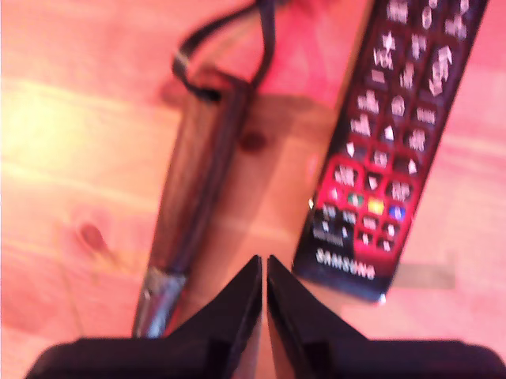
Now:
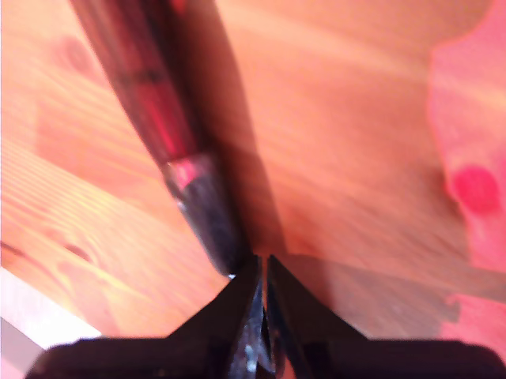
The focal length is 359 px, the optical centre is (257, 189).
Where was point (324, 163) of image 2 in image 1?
[22, 236]
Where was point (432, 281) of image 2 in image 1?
[92, 298]
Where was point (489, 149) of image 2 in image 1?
[98, 215]
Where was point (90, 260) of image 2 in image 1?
out of view
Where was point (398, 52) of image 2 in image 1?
[46, 171]
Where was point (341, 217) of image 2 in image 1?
[38, 269]
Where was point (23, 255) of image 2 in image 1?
out of view
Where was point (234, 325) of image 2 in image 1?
on the gripper
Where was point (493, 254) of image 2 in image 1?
[116, 273]
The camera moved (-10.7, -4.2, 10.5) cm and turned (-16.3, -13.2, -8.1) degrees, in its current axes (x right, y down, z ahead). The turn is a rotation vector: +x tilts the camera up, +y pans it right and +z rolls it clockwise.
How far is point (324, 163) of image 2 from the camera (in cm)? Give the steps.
Match in image 1: (22, 236)
Lens distortion: small
Without the rotation = (22, 236) rotated by (16.3, 13.2, 8.1) degrees = (127, 108)
Shift in x = 127 - 324 = -197 px
Pixels from centre = 127 - 257 = -130 px
Depth = (focal length * move right - pixels from centre * move ahead) / shift = (359 * (-10.7) - (-130) * 10.5) / (-197) = (-3841.3 - (-1365)) / (-197) = -2476.3 / (-197) = 12.6 cm
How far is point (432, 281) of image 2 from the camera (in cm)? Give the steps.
Match in image 1: (92, 298)
Lens distortion: small
Without the rotation = (92, 298) rotated by (16.3, 13.2, 8.1) degrees = (183, 173)
Shift in x = 183 - 432 = -249 px
Pixels from centre = 183 - 257 = -74 px
Depth = (focal length * move right - pixels from centre * move ahead) / shift = (359 * (-10.7) - (-74) * 10.5) / (-249) = (-3841.3 - (-777)) / (-249) = -3064.3 / (-249) = 12.3 cm
